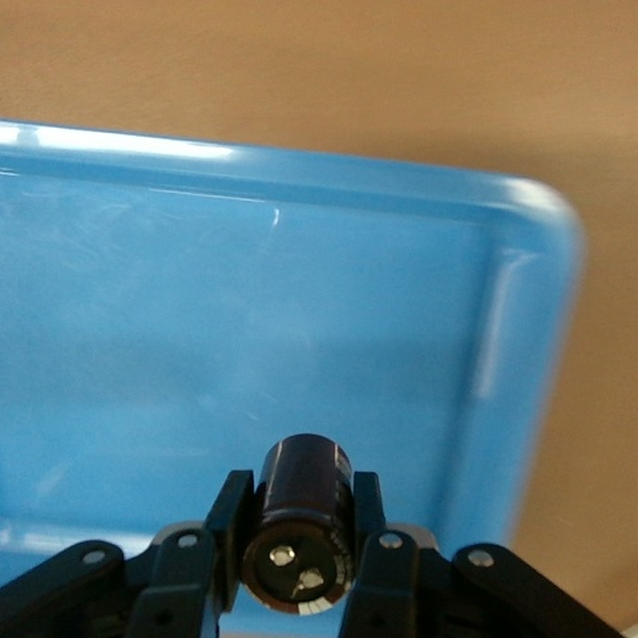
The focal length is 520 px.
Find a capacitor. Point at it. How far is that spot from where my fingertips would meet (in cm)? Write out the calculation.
Where the fingertips would meet: pixel (301, 519), depth ≈ 16.4 cm
Capacitor: pixel (301, 523), depth ≈ 12.6 cm
Ahead = object depth - fingertip depth = 12.6 - 16.4 = -3.8 cm
Right of the fingertips ≈ 0.2 cm
Down from the fingertips ≈ -1.4 cm
Distance = sqrt(ahead^2 + right^2 + down^2) = sqrt((-3.8)^2 + 0.2^2 + (-1.4)^2) = 4.1 cm
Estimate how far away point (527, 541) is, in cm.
31.1
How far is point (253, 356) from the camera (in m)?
0.27
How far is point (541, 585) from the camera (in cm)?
10.1
